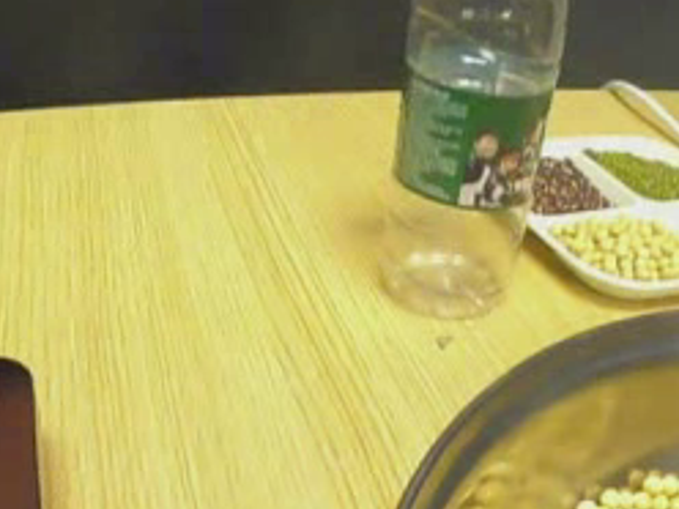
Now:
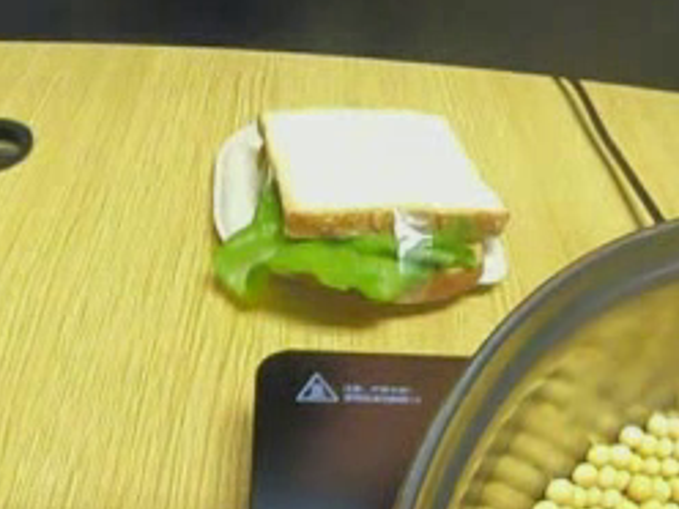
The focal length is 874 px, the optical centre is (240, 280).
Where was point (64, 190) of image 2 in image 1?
out of view
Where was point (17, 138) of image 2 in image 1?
out of view
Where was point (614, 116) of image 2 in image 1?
out of view
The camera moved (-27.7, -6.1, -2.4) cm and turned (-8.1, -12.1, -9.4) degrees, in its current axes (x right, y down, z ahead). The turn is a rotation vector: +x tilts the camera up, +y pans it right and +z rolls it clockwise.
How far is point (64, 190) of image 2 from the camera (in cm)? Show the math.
In image 1: out of view, so can't triangulate
Estimated depth ≈ 45.7 cm
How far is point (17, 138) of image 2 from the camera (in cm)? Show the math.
In image 1: out of view, so can't triangulate
Estimated depth ≈ 49.1 cm
